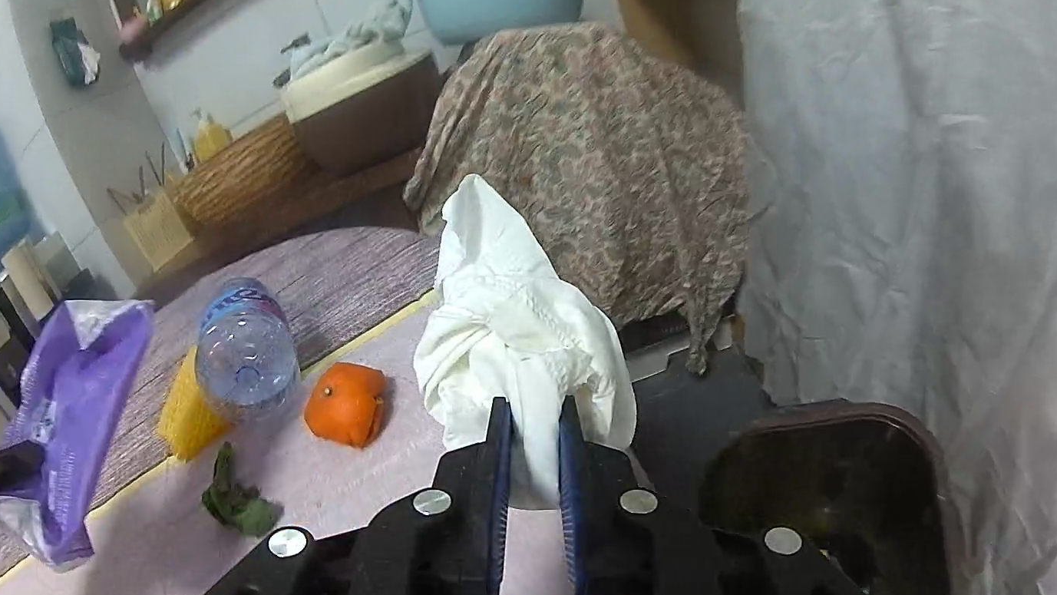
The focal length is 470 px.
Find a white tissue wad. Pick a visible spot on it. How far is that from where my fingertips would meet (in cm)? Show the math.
Where the fingertips would meet: at (536, 422), depth ≈ 12.9 cm
White tissue wad: at (516, 334), depth ≈ 12.4 cm
Forward = object depth − fingertip depth = 12.4 − 12.9 = -0.5 cm
Right of the fingertips ≈ -0.5 cm
Down from the fingertips ≈ -2.6 cm
Straight-line distance = √(forward² + right² + down²) = √((-0.5)² + (-0.5)² + (-2.6)²) = 2.7 cm
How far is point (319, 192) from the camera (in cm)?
71.2
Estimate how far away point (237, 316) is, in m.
0.246
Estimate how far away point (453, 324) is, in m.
0.136
